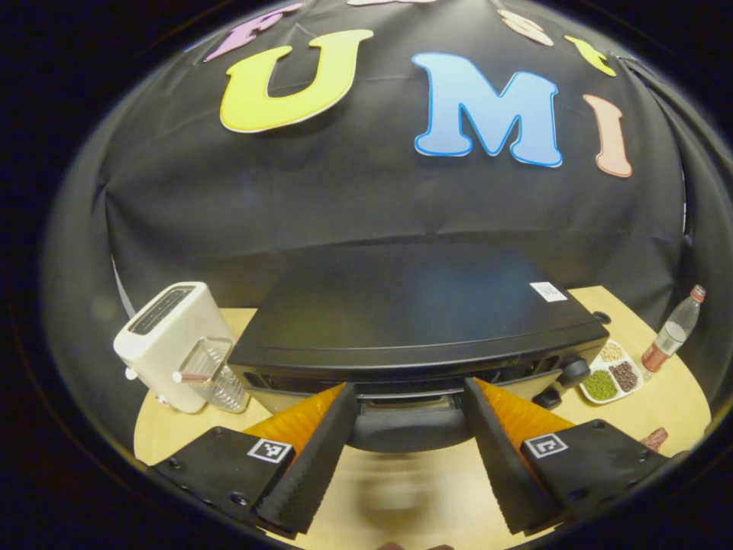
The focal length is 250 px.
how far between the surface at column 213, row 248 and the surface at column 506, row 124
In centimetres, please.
~68.1 cm.
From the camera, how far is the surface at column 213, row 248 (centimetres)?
~47.1 cm.
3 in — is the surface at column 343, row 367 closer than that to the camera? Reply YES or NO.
NO.
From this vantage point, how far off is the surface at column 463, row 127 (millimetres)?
~348 mm.
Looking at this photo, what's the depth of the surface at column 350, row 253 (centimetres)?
~34.5 cm.
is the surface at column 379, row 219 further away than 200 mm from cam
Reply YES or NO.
YES.
